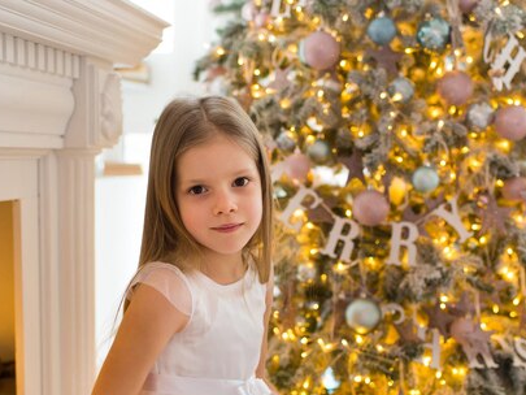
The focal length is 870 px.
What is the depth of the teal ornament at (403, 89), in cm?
226.4
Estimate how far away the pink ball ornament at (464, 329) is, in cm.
237.1
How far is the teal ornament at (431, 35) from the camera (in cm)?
226.6
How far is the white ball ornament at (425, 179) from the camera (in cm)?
227.3
